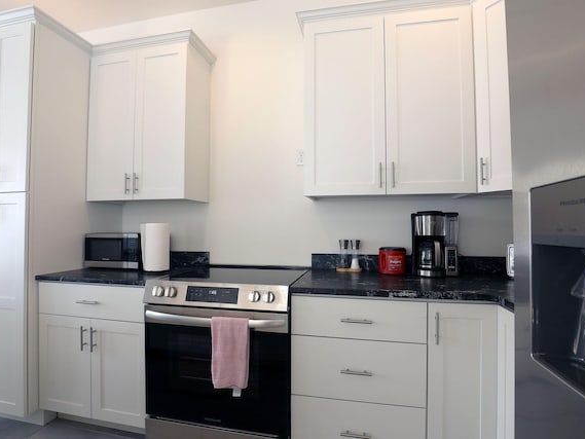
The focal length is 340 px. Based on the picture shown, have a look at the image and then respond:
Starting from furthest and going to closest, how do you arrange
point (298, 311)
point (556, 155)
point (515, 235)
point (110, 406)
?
1. point (110, 406)
2. point (298, 311)
3. point (515, 235)
4. point (556, 155)

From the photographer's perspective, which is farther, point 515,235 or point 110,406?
point 110,406

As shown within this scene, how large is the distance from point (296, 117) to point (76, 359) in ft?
6.55

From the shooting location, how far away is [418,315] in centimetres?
146

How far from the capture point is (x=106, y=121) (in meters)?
2.34

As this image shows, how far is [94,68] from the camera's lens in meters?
2.37

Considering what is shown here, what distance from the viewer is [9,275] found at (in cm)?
202

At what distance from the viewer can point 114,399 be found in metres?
1.89

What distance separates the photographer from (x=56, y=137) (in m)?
2.16

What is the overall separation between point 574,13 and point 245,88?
2157 mm

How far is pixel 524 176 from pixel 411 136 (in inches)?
49.2

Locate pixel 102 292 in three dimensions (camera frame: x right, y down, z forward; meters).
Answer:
(-1.06, 0.41, 1.92)

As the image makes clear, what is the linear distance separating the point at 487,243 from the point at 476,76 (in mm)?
965

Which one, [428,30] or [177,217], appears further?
[177,217]

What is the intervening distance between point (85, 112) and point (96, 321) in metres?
1.42

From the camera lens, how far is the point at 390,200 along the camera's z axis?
2.16 m

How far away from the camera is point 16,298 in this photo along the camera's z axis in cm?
201

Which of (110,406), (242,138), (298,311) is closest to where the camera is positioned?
(298,311)

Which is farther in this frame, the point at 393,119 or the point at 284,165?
the point at 284,165

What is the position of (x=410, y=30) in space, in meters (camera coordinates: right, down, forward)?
(0.65, -1.04, 1.82)

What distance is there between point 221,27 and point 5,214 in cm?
186

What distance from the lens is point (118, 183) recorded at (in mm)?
2304

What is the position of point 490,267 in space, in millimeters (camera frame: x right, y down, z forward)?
(1196, 291, 1982)
